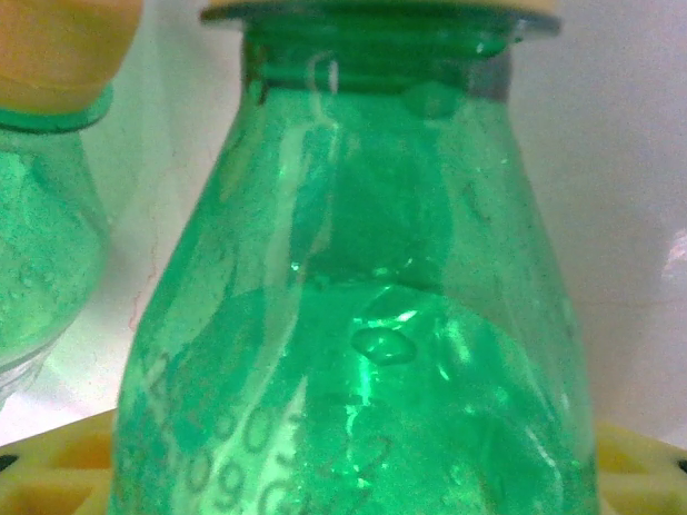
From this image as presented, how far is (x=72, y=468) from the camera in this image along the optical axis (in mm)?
62

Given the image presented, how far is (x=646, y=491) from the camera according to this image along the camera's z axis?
0.058 metres

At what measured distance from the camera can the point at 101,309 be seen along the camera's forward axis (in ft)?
0.397

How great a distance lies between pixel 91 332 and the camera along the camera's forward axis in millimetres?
124

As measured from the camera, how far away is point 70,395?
0.141 metres

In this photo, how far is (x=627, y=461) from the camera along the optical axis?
0.065 m

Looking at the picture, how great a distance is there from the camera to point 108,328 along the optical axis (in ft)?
0.401

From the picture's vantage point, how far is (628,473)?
6.2cm

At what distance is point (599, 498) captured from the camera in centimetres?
6.0
